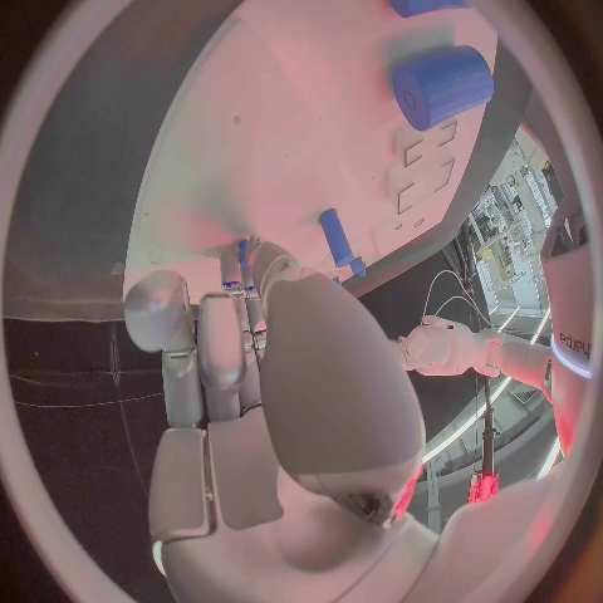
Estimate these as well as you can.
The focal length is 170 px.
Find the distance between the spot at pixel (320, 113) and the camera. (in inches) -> Around 2.8 in.
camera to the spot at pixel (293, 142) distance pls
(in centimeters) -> About 8.3 cm.
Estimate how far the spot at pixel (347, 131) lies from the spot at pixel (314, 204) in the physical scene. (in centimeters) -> About 5.8 cm apart.
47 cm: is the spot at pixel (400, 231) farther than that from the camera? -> No.
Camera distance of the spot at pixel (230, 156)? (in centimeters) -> The depth is 7.7 cm.
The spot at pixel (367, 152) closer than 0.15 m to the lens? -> Yes.
